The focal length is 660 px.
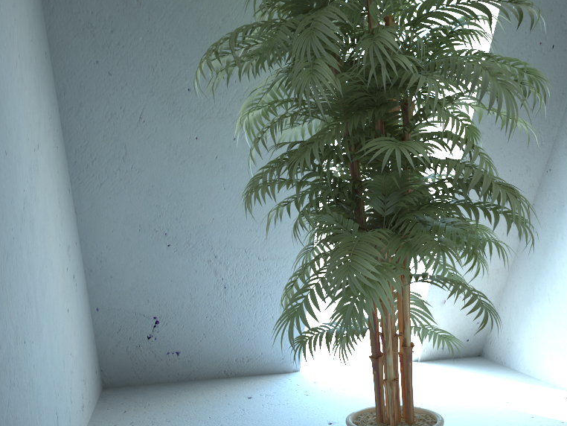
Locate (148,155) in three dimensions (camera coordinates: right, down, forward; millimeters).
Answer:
(-581, -248, 2821)

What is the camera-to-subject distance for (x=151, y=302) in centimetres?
330

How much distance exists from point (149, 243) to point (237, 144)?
659mm

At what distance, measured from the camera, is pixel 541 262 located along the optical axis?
331cm

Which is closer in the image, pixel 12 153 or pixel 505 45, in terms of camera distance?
pixel 12 153

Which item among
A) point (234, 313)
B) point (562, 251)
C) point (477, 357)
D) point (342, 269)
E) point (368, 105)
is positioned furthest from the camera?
point (477, 357)

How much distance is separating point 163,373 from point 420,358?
1494 mm

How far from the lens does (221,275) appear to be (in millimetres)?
3280

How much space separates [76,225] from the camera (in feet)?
9.64

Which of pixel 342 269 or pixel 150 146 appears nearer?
pixel 342 269

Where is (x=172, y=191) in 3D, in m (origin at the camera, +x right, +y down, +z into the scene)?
(-0.50, -0.10, 2.95)

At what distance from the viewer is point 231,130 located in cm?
282

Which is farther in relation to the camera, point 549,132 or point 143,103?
point 549,132

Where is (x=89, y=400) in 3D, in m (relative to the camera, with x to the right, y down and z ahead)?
(-0.91, 0.88, 3.04)

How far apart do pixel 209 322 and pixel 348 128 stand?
1.93 m

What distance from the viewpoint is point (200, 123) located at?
2.78m

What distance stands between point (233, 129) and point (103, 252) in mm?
873

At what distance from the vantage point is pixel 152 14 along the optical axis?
248 cm

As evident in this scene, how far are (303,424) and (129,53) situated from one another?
1.68 meters

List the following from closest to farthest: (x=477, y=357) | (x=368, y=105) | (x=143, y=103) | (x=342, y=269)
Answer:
(x=342, y=269) < (x=368, y=105) < (x=143, y=103) < (x=477, y=357)

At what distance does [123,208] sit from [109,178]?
0.55 feet

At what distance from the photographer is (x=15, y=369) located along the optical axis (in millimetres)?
1669

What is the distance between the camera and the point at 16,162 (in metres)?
1.82
